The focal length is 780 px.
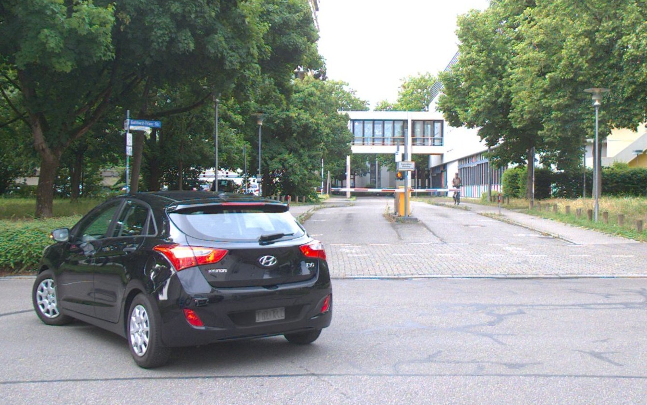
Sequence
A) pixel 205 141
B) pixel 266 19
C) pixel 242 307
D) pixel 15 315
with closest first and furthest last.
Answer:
1. pixel 242 307
2. pixel 15 315
3. pixel 266 19
4. pixel 205 141

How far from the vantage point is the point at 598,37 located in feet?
105

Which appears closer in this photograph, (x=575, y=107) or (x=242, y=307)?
(x=242, y=307)

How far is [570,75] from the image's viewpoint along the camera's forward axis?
105ft

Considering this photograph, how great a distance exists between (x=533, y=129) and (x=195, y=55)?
2252 centimetres

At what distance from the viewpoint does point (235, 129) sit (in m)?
46.9

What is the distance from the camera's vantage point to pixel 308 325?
6642 millimetres

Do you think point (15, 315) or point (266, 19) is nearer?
point (15, 315)

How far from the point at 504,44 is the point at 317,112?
17849 millimetres

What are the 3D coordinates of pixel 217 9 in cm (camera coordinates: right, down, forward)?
(-275, -478, 2034)

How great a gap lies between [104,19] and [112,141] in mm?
21393

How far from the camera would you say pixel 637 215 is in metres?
24.3

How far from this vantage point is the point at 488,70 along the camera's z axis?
39502 millimetres

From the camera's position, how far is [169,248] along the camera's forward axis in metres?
6.56

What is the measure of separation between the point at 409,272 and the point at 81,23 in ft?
29.2

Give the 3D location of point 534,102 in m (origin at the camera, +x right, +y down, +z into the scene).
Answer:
(9.36, -4.23, 33.88)

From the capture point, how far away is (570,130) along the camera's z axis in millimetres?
32969

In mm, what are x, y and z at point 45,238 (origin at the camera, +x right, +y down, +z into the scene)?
(-5211, 643, 14952)

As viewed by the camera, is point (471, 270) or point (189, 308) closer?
point (189, 308)

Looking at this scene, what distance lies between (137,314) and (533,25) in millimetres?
37080

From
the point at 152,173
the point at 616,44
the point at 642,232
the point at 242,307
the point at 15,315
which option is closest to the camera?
the point at 242,307

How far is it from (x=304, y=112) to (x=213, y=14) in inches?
1168

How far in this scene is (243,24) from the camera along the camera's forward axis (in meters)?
20.7
